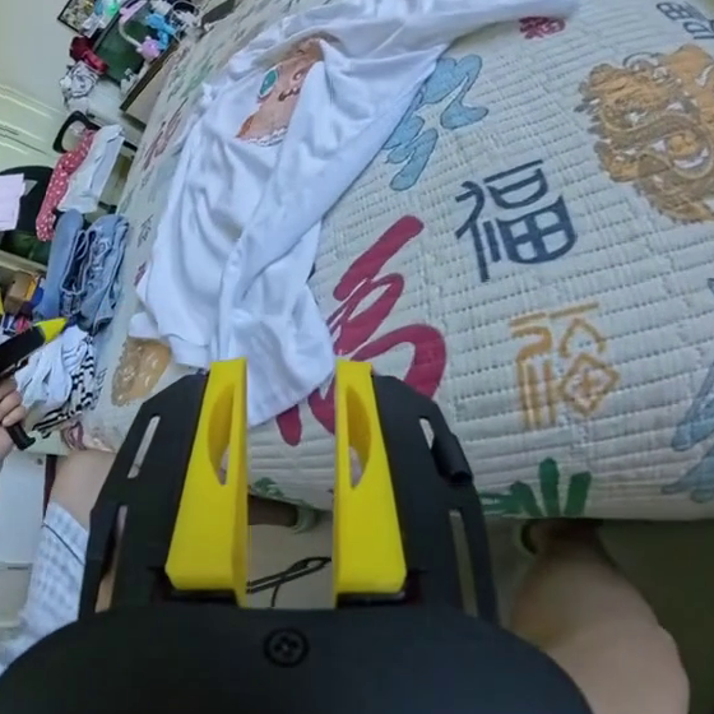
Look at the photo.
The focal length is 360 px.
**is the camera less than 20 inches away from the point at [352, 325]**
yes

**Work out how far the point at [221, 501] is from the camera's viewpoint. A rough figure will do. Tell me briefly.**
About 3 inches from the camera.

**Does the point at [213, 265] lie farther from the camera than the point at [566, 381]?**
yes

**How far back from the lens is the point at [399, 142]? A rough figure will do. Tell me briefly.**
I'd say 10 inches.

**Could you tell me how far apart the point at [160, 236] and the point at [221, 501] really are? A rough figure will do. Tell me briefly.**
roughly 21 inches

